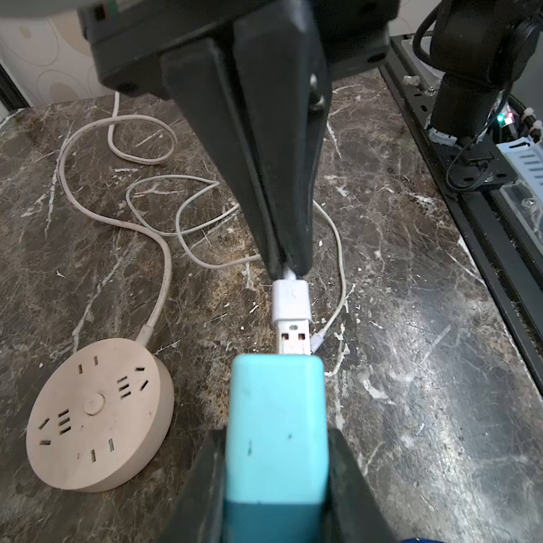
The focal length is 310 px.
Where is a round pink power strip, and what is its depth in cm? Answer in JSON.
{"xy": [100, 417], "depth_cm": 22.3}
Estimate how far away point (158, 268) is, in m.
0.335
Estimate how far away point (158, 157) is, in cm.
45.1
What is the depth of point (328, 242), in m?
0.327
